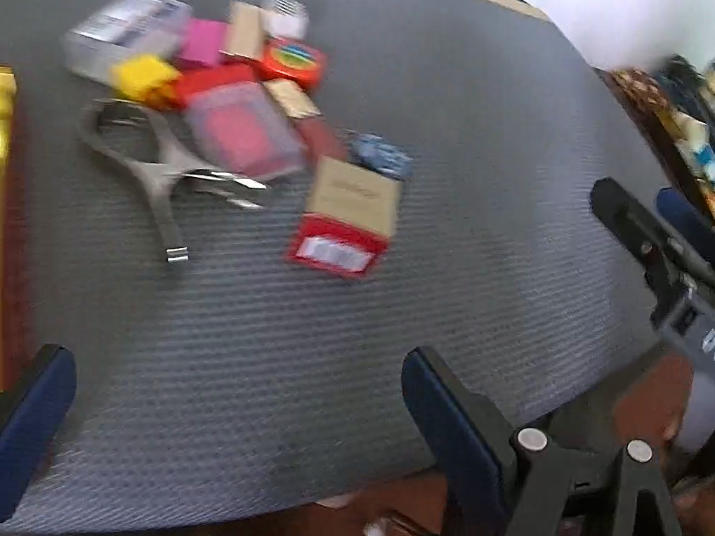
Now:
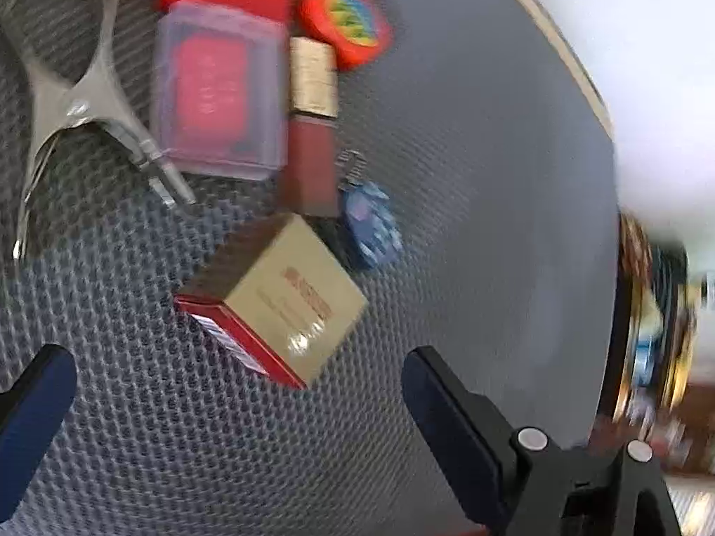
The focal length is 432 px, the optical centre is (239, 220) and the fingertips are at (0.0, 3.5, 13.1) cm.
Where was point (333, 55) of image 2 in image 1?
[296, 82]
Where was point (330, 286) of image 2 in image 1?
[368, 181]
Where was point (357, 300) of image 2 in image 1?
[392, 182]
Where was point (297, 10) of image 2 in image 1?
[259, 68]
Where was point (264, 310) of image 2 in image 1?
[335, 207]
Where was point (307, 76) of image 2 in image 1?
[287, 99]
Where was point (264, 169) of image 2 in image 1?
[296, 161]
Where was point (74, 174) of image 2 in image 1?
[189, 219]
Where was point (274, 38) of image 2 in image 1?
[256, 91]
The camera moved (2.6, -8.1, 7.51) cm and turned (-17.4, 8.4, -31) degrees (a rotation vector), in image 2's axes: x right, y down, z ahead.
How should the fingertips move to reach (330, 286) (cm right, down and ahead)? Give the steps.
Match in image 1: (368, 181)
Lens distortion: small
Corrected for the turn = (368, 181) rotated by (17.4, -8.4, 31) degrees = (345, 110)
Shift in y = 110 - 286 = -176 px
Pixels from centre = 110 - 220 = -110 px
Depth = (focal length × move down - pixels from centre × move ahead) / shift = (432 × (-8.1) - (-110) × 7.51) / (-176) = (-3499.2 - (-826.1)) / (-176) = -2673.1 / (-176) = 15.2 cm
Right of the camera = (x - centre x) × depth / focal length = (330 - 239) × 15.2 / 432 = 3.2 cm
Down from the camera = (y - centre y) × depth / focal length = (286 - 220) × 15.2 / 432 = 2.3 cm
From the fingertips = (right, down, depth) - fingertips = (3.2, 2.3, 15.2) - (0.0, 3.5, 13.1) = (3.2, -1.2, 2.1) cm
Between the fingers? no
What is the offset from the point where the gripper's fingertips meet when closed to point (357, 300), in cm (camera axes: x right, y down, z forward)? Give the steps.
Match in image 1: (392, 182)
Lens distortion: small
Corrected for the turn = (392, 182) rotated by (17.4, -8.4, 31) degrees = (364, 124)
Shift in y = 124 - 300 = -176 px
Pixels from centre = 124 - 220 = -96 px
Depth = (focal length × move down - pixels from centre × move ahead) / shift = (432 × (-8.1) - (-96) × 7.51) / (-176) = (-3499.2 - (-720.96)) / (-176) = -2778.24 / (-176) = 15.8 cm
Right of the camera ≈ 4.5 cm
Down from the camera ≈ 3.0 cm
From the fingertips = (right, down, depth) - fingertips = (4.5, 3.0, 15.8) - (0.0, 3.5, 13.1) = (4.5, -0.5, 2.7) cm
Between the fingers? no
